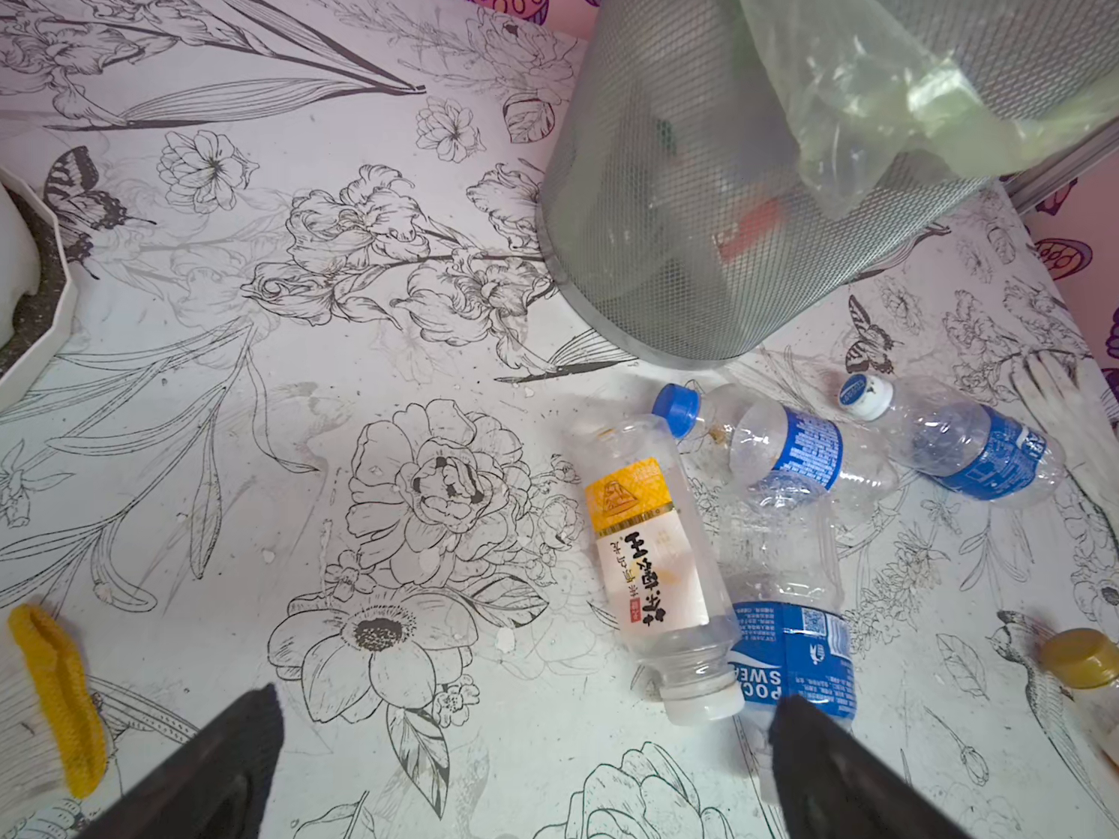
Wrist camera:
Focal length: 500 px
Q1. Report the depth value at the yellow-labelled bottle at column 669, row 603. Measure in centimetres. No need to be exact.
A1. 26 cm

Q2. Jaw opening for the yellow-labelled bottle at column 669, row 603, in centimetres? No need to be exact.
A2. 6 cm

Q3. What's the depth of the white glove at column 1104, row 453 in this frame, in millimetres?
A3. 511 mm

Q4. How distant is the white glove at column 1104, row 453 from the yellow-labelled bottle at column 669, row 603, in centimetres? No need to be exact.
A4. 57 cm

